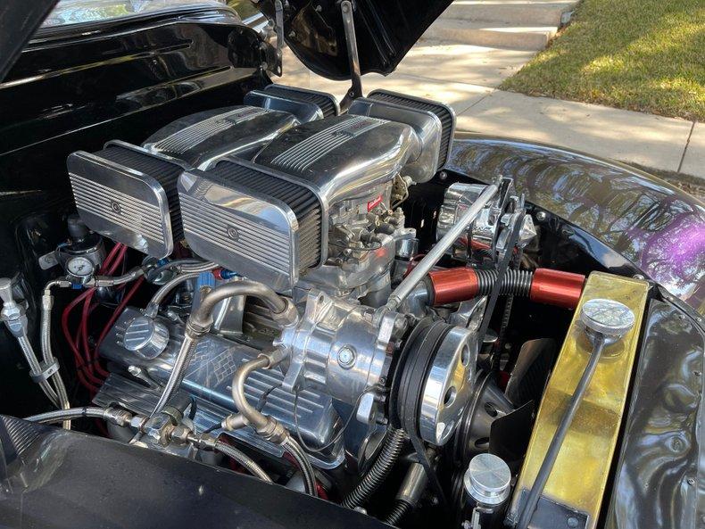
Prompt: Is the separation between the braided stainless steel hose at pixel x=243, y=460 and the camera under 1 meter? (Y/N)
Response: N

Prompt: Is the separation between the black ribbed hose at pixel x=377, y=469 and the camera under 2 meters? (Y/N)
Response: Y

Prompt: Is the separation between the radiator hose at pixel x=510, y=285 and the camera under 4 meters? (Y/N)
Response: Y

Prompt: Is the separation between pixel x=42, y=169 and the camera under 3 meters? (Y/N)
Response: Y

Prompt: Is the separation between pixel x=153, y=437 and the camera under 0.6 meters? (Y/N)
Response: N

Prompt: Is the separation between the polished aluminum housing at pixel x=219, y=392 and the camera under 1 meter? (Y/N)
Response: N

